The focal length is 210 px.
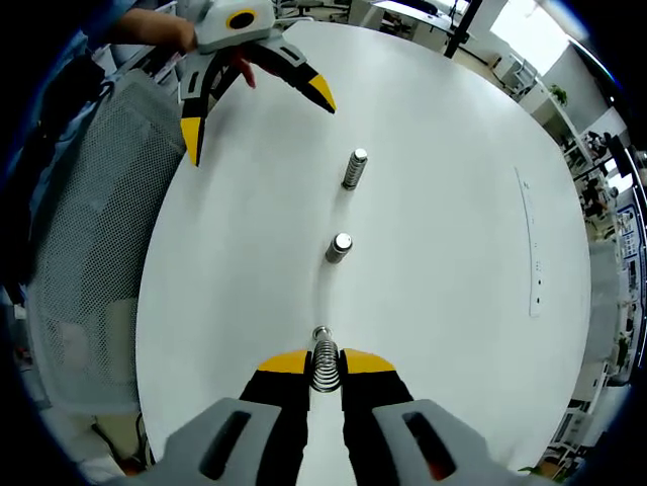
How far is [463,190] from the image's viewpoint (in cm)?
25.1

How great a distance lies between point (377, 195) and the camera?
0.763 feet

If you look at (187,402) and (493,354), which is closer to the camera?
(187,402)

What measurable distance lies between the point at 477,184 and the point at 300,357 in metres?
0.332

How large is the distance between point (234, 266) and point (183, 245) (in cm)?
6.9

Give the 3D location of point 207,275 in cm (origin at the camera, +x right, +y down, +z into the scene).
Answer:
(-12.3, 2.6, 19.5)

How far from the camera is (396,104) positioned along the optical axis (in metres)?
0.275

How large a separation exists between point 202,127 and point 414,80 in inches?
16.03

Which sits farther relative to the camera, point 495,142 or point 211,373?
point 495,142

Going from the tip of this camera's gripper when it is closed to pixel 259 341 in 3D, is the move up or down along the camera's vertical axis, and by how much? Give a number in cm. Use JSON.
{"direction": "down", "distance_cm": 2.7}

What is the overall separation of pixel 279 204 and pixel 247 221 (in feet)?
0.127

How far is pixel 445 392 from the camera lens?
0.625 ft

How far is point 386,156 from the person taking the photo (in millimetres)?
247

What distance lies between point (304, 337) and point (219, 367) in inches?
3.84

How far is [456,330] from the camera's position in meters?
0.208

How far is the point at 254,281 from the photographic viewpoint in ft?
0.655

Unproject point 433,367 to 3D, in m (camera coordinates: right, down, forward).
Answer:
(0.122, 0.133, 0.197)

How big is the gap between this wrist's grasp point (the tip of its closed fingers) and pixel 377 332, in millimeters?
91

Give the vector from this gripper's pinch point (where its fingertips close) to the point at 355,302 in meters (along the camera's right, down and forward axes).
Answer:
(0.024, -0.011, 0.080)

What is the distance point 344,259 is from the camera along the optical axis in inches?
8.40

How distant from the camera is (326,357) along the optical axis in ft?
0.356

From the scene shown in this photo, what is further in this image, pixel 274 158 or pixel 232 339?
pixel 274 158

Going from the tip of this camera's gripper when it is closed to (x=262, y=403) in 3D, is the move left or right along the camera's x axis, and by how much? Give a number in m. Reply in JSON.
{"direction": "left", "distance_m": 0.027}

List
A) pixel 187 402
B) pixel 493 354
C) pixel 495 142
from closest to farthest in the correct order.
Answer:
pixel 187 402, pixel 493 354, pixel 495 142

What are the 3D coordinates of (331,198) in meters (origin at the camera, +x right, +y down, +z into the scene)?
(0.004, -0.056, 0.226)

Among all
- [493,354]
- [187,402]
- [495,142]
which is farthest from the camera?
[495,142]
